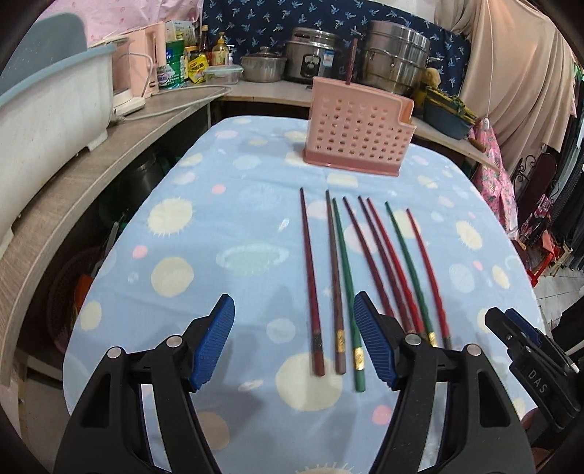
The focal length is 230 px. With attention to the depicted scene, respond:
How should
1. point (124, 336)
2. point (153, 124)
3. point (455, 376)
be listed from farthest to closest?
1. point (153, 124)
2. point (124, 336)
3. point (455, 376)

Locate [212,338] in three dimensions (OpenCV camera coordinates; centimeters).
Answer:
(-3.4, 4.3, 8.3)

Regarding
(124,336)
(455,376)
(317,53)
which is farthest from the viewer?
(317,53)

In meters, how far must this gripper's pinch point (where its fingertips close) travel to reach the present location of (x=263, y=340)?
0.071

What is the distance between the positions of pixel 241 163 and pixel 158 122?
7.36 inches

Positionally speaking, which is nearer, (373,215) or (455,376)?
(455,376)

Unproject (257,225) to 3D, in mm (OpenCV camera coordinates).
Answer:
(-41, -13, 258)

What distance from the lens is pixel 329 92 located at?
277mm

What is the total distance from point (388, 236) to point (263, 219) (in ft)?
0.522

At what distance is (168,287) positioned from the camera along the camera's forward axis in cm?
19.0

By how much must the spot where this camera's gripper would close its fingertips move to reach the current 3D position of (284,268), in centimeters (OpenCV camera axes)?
(-0.8, -0.3, 9.3)

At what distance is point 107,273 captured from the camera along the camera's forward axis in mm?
185

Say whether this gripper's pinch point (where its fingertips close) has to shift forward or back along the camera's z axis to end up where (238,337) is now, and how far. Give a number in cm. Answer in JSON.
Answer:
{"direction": "forward", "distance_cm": 4.0}

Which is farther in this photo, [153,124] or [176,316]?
[153,124]

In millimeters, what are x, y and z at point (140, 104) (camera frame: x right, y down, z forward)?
(-361, -313, 369)

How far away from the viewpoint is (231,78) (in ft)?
2.097

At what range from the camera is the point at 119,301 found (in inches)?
6.64

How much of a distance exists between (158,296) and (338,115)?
1.102 feet

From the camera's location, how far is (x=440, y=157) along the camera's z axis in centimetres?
52.3

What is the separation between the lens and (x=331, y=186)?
0.325m

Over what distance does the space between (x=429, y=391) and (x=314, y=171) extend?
0.341 metres

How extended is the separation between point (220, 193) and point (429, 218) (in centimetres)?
31.6

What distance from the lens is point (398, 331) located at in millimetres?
79

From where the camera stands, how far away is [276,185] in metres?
0.314

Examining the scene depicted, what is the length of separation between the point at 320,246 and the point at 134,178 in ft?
1.542

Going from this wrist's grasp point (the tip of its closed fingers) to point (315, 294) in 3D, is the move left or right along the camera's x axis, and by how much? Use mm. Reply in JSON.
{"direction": "right", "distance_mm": 21}

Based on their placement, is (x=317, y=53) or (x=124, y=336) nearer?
(x=124, y=336)
